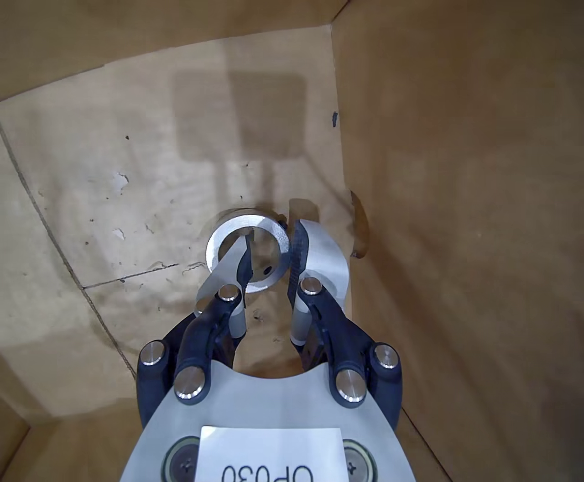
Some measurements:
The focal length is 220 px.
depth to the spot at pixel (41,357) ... 476 millimeters
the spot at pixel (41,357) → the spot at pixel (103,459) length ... 296 millimeters
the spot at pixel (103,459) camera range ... 475 millimeters
